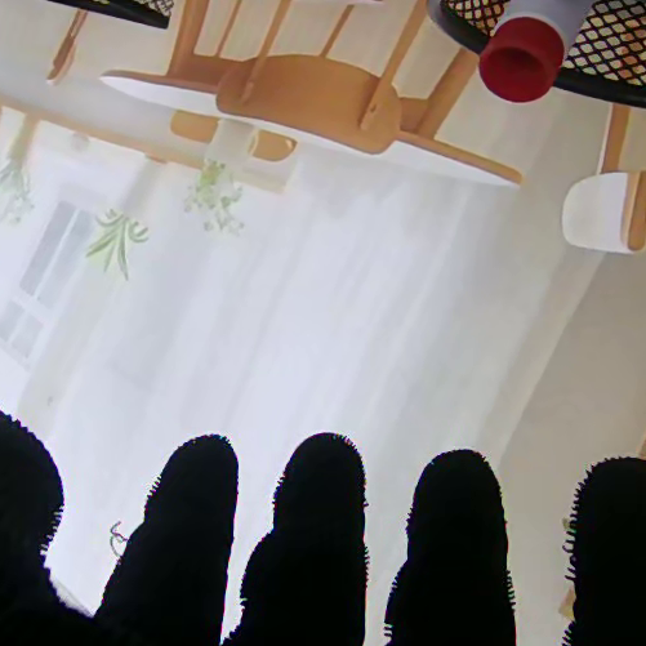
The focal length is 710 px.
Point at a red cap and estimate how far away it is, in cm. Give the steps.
Location: (520, 59)
Edges: (490, 40), (555, 80)
Apparent span = √((555 - 490)² + (80 - 40)²) = 76 px
True span ≈ 1.4 cm
Distance = focal length · true span / apparent span = 710 · 1.4 / 76 = 13.1 cm
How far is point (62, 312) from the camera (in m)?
0.628
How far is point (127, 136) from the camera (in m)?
0.636
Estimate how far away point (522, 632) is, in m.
0.409
